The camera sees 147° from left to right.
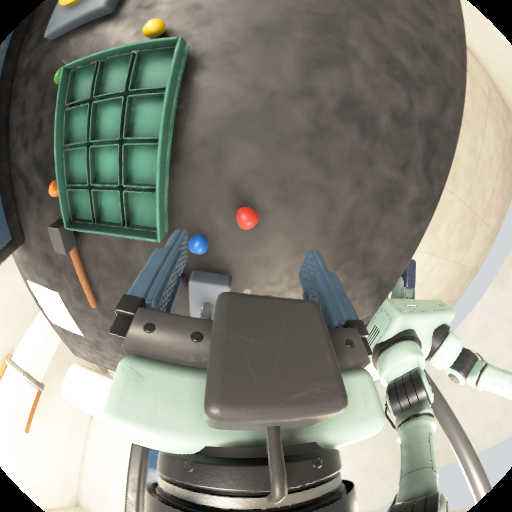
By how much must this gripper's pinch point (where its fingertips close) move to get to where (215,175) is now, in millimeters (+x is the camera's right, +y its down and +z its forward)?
(-36, -84, 40)

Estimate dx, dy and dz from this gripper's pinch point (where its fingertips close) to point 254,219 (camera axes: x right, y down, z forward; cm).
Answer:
(0.6, -3.7, 5.0)

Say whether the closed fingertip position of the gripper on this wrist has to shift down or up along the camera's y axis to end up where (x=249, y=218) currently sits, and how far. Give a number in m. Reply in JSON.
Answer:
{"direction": "up", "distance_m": 0.038}

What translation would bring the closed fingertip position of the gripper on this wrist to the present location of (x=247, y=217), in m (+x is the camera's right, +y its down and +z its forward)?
(-0.001, -0.038, 0.046)

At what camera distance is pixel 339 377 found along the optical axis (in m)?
0.038

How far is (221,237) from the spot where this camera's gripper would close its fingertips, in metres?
0.091

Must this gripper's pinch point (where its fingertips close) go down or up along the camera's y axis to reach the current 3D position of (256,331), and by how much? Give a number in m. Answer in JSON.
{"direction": "down", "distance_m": 0.019}

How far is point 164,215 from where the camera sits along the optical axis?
0.206 m

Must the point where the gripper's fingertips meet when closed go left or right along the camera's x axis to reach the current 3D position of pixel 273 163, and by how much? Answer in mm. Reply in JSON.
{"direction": "right", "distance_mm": 26}

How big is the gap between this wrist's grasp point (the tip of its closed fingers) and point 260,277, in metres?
0.123

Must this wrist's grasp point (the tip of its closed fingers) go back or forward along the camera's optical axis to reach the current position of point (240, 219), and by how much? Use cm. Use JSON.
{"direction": "forward", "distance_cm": 4.8}

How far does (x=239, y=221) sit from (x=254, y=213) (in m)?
0.018

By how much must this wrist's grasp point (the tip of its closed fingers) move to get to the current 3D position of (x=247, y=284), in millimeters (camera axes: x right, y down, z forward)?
(-5, 42, 125)

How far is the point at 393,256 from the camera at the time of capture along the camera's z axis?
0.267 meters

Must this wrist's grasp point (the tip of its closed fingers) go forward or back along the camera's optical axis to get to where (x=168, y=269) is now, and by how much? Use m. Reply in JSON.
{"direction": "back", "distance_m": 0.054}

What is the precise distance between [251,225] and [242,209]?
0.020 metres

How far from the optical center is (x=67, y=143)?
0.460 ft

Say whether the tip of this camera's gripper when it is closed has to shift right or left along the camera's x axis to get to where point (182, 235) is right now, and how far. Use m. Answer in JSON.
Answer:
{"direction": "left", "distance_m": 0.045}

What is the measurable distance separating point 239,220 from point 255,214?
18 millimetres

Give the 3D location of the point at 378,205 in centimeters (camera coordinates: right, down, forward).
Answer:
(15.9, -6.6, 22.1)
